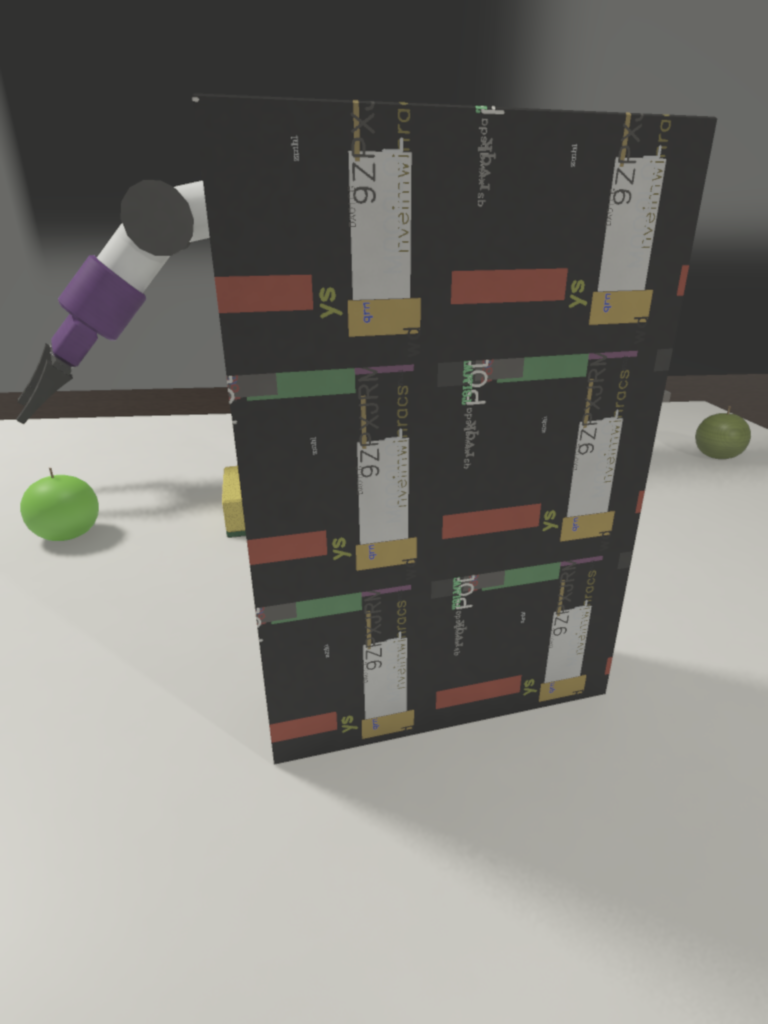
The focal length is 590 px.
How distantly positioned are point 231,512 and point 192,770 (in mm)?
277

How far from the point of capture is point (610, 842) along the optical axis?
0.279m

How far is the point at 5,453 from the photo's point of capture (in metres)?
0.797

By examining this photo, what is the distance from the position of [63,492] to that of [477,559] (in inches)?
16.35

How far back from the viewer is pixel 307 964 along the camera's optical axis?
0.233m

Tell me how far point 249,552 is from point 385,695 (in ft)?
0.383

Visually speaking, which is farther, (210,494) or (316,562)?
(210,494)

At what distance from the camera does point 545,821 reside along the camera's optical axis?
0.289 metres

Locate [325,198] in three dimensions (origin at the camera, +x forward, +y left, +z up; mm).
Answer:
(215, 21, 115)

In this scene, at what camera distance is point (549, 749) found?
33.0 centimetres

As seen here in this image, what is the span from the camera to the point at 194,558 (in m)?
0.530

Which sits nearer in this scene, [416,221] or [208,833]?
[416,221]

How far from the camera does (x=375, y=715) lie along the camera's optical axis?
0.325 m

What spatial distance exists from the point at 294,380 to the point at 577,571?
0.184 metres

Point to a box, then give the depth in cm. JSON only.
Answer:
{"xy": [441, 393], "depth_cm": 25.8}

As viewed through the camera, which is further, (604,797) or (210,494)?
(210,494)

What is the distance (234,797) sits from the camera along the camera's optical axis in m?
0.303

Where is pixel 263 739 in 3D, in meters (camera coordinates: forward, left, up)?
(0.338, 0.069, -0.131)
